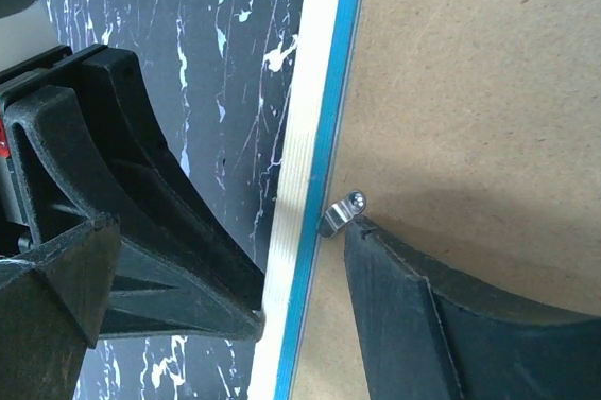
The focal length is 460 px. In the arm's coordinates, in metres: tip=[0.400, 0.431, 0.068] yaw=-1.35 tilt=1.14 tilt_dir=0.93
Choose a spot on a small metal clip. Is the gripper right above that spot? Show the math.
Small metal clip: at (346, 208)
Spot straight below the gripper: (287, 214)
Error right in the picture ≈ 0.021 m
Error up in the picture ≈ 0.005 m
Picture right, in the arm's axes = (cos(yaw), sin(yaw)) = (cos(-1.35), sin(-1.35)) = (0.219, -0.976)
Picture up, in the arm's axes = (-sin(yaw), cos(yaw)) = (0.976, 0.219)
Move = error right × picture right + error up × picture up = 0.021 × (0.219, -0.976) + 0.005 × (0.976, 0.219) = (0.009, -0.019) m
Goal = tip + move = (0.400, 0.431) + (0.009, -0.019) = (0.409, 0.412) m
Distance to move = √(0.009² + (-0.019)²) = 0.021 m
Lined up (within 0.02 m)? 0.021 ≥ 0.02, so no
